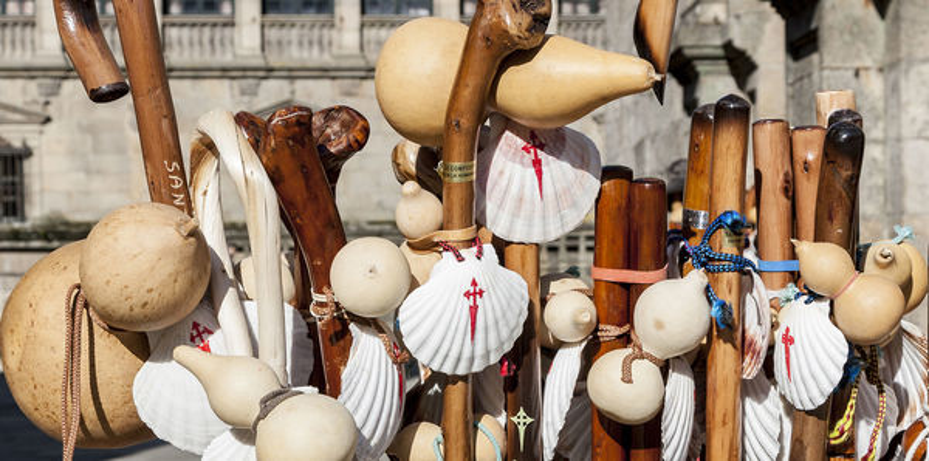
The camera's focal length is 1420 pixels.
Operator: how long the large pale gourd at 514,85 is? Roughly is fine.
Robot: about 24cm
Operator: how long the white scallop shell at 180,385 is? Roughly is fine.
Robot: about 12cm
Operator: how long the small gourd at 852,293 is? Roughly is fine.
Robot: about 12cm
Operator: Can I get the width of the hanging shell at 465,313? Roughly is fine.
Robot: about 11cm
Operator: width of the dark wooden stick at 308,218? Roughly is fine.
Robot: about 4cm
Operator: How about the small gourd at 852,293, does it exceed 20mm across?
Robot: yes
